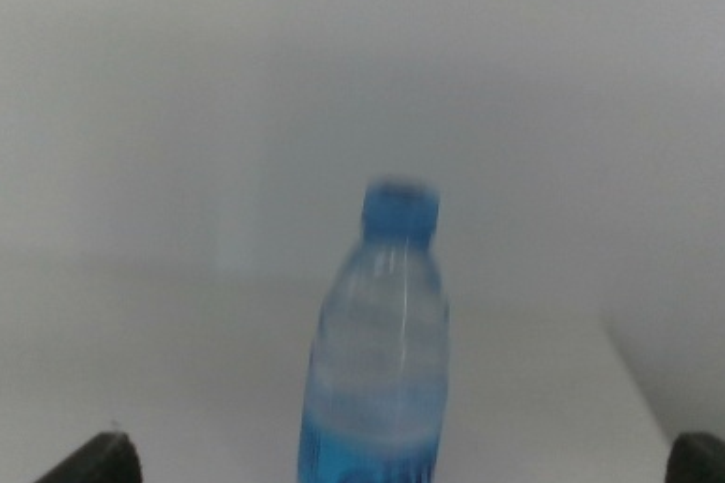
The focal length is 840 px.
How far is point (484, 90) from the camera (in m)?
0.590
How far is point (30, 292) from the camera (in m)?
0.592
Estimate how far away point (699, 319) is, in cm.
66.0
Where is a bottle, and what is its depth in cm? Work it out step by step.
Location: (377, 384)
Edges: (309, 356), (446, 374)
Apparent span = sqrt((446 - 309)**2 + (374 - 356)**2) = 138 px
Real span ~ 6.1 cm
Depth = focal length * real span / apparent span = 840 * 6.1 / 138 = 37.1 cm
